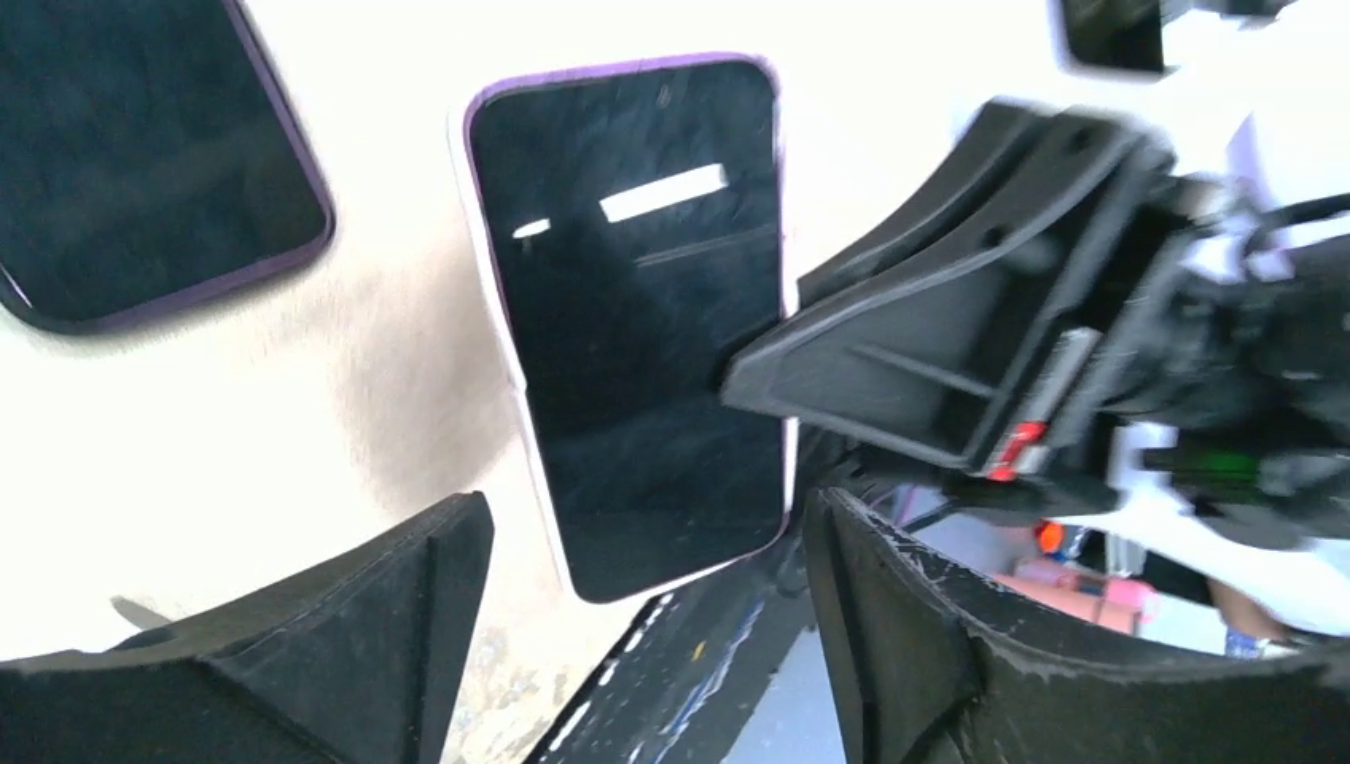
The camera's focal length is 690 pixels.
1. I need the width of the phone at (621, 155).
To grasp the phone at (621, 155), the gripper must open about 0.071 meters.
